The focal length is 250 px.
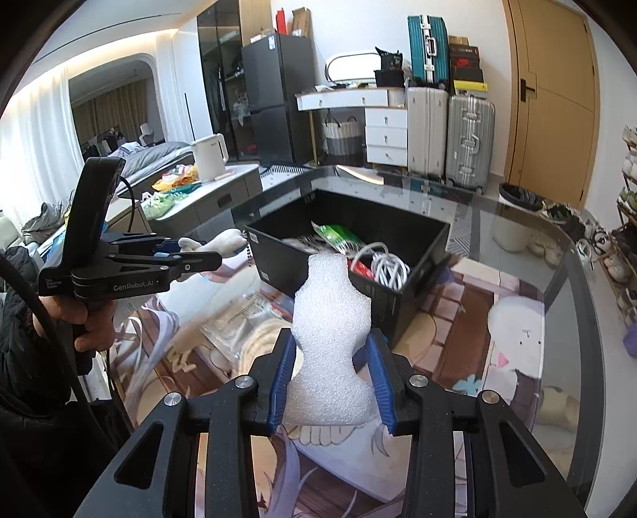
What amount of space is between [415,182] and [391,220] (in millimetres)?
346

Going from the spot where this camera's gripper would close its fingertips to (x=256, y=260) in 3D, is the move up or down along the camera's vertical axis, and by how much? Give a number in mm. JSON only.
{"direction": "up", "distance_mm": 54}

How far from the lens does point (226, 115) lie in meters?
2.25

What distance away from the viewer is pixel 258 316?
0.727 ft

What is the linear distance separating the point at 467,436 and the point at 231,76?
3089mm

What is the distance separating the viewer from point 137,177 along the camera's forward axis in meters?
1.28

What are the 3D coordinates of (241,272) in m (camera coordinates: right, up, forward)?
(-0.116, 0.005, 0.302)

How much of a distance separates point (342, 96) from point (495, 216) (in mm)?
1762

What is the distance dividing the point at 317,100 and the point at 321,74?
536 millimetres

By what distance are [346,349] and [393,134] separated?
194.5 cm

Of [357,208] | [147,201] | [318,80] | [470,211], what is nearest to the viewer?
[357,208]

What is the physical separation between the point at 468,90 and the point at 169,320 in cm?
202.4

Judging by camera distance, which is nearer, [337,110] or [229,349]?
[229,349]

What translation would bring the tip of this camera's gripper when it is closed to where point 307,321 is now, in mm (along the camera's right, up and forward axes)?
(-12, 15, -14)

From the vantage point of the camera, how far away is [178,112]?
2.35 metres

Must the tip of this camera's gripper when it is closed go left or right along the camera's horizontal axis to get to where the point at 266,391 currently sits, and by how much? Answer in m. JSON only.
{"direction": "left", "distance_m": 0.022}

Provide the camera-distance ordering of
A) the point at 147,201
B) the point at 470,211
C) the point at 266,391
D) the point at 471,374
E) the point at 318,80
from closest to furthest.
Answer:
the point at 266,391
the point at 471,374
the point at 470,211
the point at 147,201
the point at 318,80

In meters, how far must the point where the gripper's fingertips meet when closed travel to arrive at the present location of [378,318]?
0.06

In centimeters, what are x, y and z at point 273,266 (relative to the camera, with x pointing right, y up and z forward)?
(-5.6, 0.9, 23.8)

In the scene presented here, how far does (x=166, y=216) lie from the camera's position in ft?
2.53

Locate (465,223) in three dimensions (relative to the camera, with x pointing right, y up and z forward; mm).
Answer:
(249, 98, 397)

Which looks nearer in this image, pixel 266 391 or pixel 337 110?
pixel 266 391

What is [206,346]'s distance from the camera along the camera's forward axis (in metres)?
0.22

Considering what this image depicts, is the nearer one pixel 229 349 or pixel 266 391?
pixel 266 391

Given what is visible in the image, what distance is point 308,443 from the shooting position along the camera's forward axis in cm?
14.6

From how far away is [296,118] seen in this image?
1940 millimetres

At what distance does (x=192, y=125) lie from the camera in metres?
2.50
